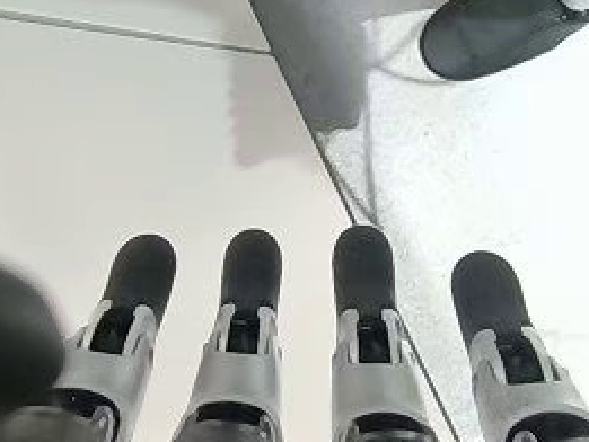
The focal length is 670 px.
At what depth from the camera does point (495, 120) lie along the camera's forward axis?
546 millimetres

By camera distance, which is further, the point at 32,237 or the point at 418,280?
the point at 418,280

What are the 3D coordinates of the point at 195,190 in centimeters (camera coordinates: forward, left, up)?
(32.0, 4.7, 1.4)

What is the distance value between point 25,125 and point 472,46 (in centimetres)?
37.9

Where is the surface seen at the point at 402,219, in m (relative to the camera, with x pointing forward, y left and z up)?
(0.568, -0.090, 0.000)

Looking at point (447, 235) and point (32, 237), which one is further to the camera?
point (447, 235)

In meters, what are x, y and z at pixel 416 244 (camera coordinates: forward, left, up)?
(0.568, -0.101, -0.020)

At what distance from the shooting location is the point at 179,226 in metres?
0.294

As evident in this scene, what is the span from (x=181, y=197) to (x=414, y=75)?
306 mm

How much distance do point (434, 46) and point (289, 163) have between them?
0.165 m

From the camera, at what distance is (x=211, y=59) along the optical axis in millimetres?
402

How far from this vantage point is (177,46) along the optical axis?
0.368 m

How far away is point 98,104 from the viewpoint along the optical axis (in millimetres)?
277

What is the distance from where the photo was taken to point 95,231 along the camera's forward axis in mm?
242

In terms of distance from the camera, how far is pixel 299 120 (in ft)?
1.645

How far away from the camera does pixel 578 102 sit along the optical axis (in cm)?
53.2

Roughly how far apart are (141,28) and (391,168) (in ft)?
0.921

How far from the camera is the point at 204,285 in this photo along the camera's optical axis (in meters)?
0.295

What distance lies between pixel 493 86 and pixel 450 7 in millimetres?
69

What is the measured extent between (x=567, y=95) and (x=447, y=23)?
0.107 metres
